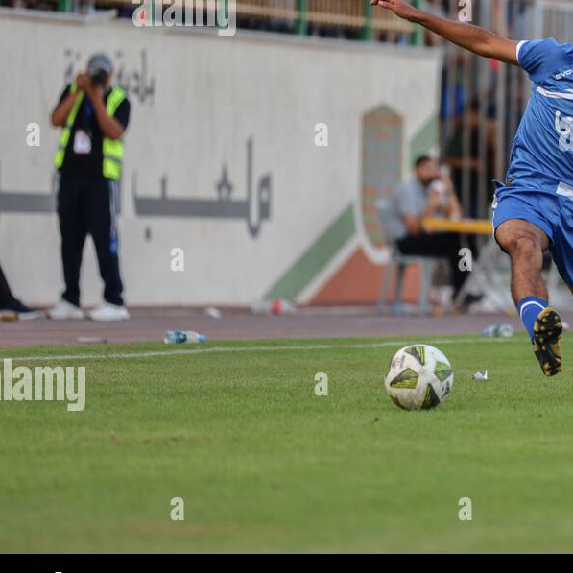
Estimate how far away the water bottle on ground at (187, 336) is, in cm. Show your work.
Opposite edges: (164, 337), (206, 337)
True span: about 30.1 cm
Apparent span = 206 - 164 = 42 px
Focal length: about 2180 px
Depth = focal length * true span / apparent span = 2180 * 30.1 / 42 = 1562.3 cm
